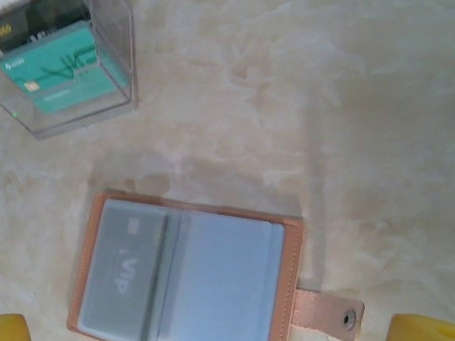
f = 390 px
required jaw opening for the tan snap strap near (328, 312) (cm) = 2.1
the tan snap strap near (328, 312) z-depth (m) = 0.212
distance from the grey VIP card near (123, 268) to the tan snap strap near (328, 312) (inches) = 5.4
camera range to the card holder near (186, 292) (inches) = 9.7
